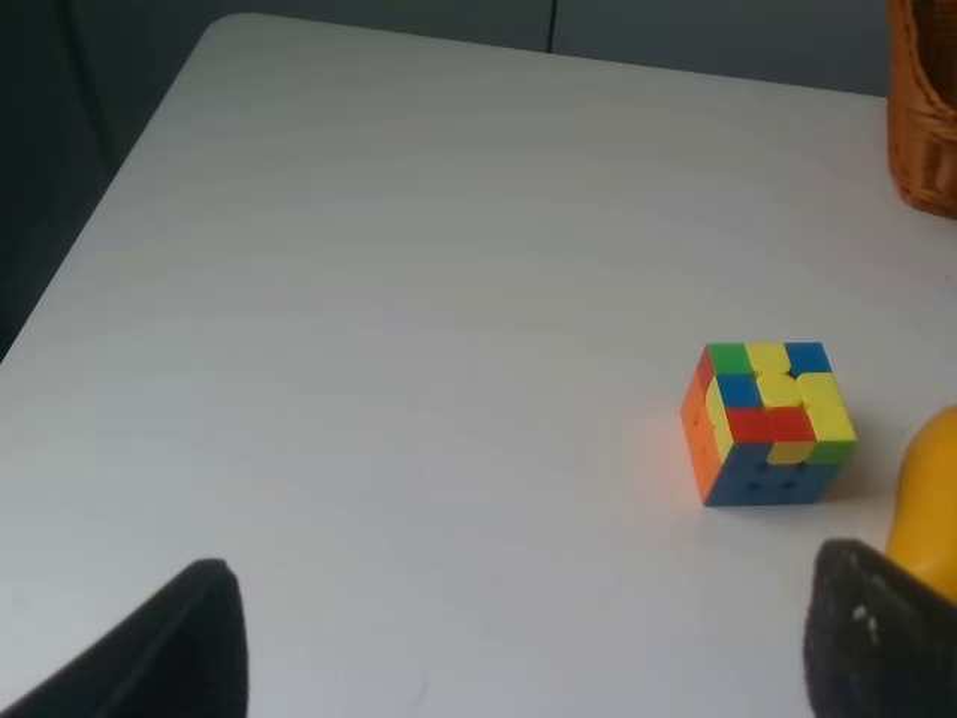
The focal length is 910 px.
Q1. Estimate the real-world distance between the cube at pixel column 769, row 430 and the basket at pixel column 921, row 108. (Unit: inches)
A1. about 9.6 in

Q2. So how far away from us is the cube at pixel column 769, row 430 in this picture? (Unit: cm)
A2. about 39.5 cm

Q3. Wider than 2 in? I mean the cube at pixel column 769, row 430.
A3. yes

